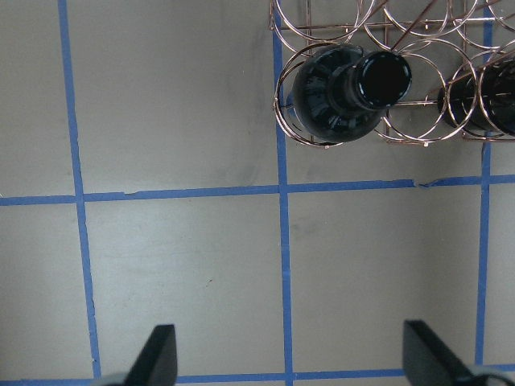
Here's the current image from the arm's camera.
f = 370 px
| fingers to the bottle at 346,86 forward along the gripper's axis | 2.2 inches |
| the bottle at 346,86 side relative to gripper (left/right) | right |
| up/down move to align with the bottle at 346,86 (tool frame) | up: 4.5 inches |
